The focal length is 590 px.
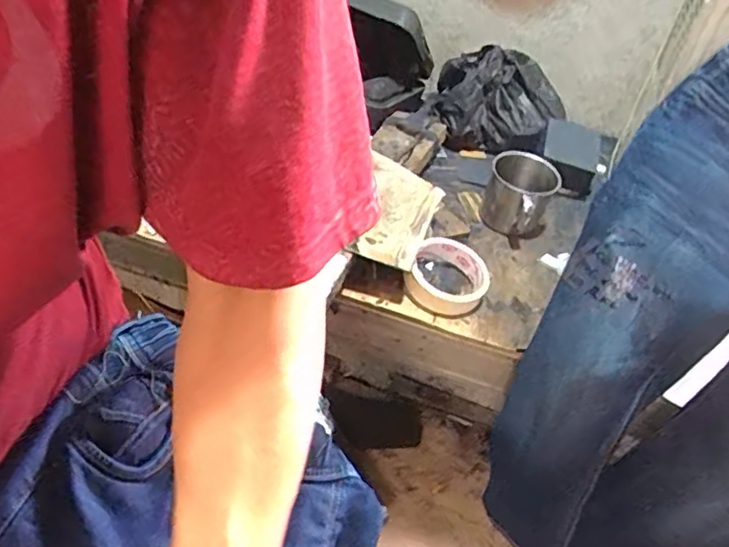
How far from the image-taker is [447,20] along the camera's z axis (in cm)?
101.1

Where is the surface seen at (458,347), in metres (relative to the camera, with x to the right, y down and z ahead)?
(0.102, 0.081, 0.639)

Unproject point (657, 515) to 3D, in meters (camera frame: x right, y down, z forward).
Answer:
(0.304, 0.252, 0.603)

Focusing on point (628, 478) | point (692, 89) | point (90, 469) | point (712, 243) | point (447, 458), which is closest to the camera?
point (90, 469)

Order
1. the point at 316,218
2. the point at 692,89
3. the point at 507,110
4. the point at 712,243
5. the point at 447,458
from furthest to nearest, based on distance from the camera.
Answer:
the point at 447,458 → the point at 507,110 → the point at 692,89 → the point at 712,243 → the point at 316,218

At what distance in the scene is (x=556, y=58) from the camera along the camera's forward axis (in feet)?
3.324

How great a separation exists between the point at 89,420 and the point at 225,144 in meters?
0.263

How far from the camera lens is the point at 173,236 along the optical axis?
0.299 meters

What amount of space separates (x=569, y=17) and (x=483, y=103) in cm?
25.7

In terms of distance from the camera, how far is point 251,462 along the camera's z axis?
0.305 m

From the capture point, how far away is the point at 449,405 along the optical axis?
4.792 feet

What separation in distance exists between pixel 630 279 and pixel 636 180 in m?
0.089

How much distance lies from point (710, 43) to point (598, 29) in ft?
1.515

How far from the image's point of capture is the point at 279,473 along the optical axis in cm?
31.3

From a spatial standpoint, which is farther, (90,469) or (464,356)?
(464,356)

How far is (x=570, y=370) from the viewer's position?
1.796ft

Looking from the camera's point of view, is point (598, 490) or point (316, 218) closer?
point (316, 218)

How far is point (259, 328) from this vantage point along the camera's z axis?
0.987ft

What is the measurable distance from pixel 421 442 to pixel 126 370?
1110mm

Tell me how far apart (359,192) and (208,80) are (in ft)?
0.322

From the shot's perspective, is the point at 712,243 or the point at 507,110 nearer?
the point at 712,243

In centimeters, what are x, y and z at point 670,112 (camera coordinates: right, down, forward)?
(28.4, -14.8, 55.6)

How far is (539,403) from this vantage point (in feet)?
1.936
